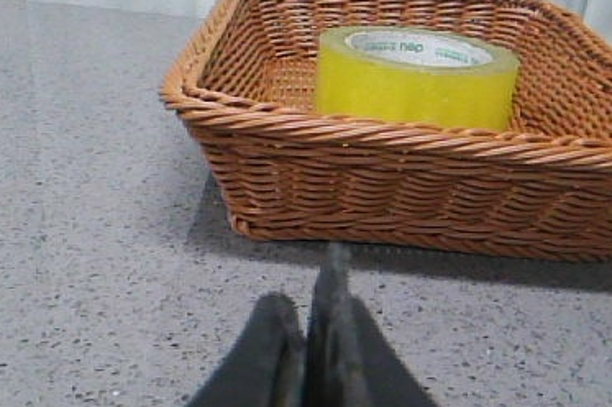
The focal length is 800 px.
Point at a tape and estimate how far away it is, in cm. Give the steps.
Location: (394, 74)
Edges: (317, 65), (514, 87)
Size in pixels = √((514 - 317)² + (87 - 65)²) = 198 px
True size ≈ 10.5 cm
Distance = focal length × true size / size in pixels = 800 × 10.5 / 198 = 42.4 cm
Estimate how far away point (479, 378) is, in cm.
27.4
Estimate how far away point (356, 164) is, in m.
0.31
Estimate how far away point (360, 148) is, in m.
0.30
